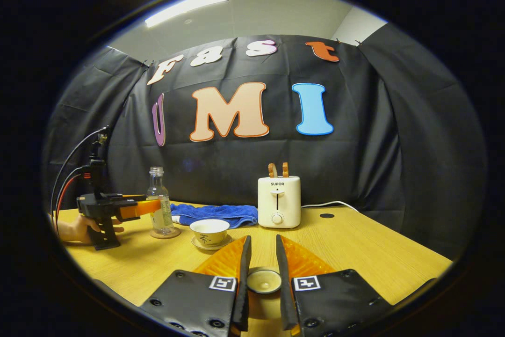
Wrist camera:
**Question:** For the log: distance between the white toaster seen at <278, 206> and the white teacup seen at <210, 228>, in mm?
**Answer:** 199 millimetres

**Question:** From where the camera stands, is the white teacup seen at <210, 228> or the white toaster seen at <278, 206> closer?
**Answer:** The white teacup

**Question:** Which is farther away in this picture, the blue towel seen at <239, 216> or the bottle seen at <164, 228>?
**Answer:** The blue towel

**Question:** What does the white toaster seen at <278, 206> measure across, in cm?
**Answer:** 12.4 centimetres

